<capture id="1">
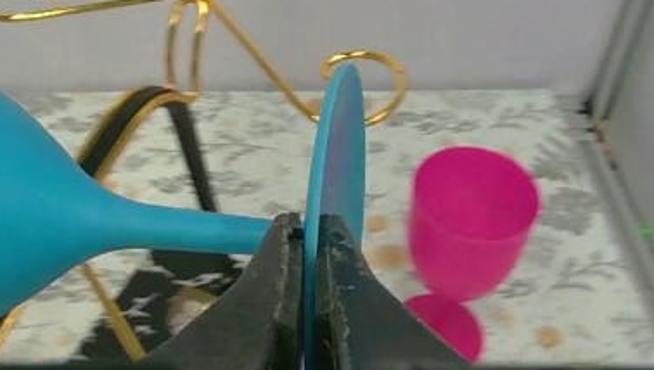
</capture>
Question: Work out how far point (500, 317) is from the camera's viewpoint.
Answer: About 61 cm.

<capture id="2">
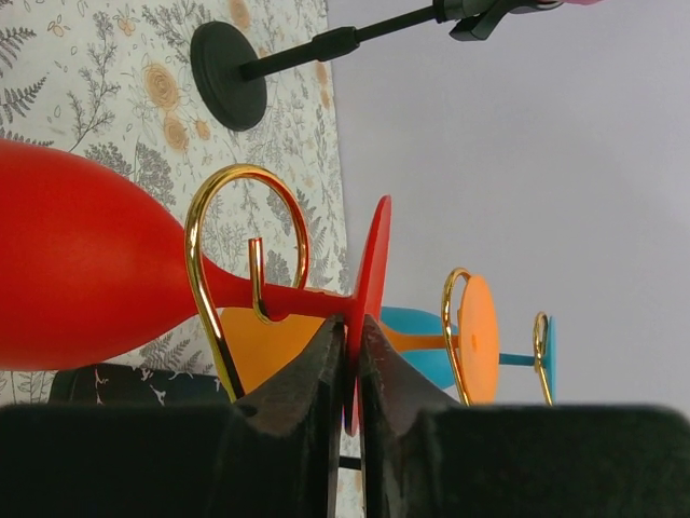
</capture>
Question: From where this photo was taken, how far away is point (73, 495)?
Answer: About 3 cm.

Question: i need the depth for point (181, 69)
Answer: About 44 cm.

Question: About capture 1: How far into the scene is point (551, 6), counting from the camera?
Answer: About 75 cm.

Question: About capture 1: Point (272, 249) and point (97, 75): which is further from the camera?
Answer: Point (97, 75).

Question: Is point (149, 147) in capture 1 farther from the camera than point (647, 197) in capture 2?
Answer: Yes.

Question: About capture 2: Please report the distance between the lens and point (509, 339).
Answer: About 64 cm.

